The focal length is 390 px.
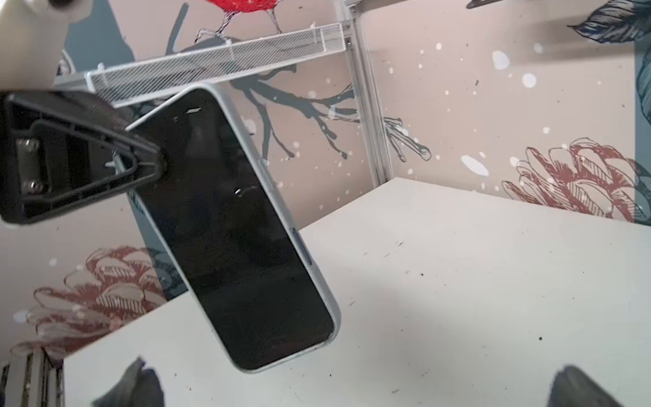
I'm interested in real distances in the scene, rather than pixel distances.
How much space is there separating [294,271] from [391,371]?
0.886 ft

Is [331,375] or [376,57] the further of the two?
[376,57]

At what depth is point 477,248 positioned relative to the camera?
0.595m

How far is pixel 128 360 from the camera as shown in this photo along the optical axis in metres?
0.596

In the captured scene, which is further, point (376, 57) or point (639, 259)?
point (376, 57)

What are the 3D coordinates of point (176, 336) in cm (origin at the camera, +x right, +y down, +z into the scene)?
(-21.4, 17.8, 61.6)

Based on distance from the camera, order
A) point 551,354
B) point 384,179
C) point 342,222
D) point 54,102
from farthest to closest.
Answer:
point 384,179 > point 342,222 > point 551,354 > point 54,102

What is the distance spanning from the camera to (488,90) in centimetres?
67.8

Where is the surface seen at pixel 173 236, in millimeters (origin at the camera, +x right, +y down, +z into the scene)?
(-86, 16, 237)

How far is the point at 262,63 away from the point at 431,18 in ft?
1.108

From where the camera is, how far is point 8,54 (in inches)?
8.41

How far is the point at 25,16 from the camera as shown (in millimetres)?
212

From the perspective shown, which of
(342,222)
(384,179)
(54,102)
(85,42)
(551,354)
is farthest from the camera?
(384,179)

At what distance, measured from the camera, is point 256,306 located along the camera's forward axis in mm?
235

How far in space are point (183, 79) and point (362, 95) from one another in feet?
1.367

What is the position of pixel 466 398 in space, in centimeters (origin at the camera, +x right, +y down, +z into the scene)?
(13.6, 17.3, 38.4)

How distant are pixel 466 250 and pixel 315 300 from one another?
43.9 centimetres

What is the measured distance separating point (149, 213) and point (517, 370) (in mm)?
362

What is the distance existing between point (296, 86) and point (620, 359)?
704 mm

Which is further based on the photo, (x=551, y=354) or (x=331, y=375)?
(x=331, y=375)

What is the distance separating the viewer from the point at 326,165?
36.40 inches

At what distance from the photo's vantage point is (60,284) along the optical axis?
693 mm

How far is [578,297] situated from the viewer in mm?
448
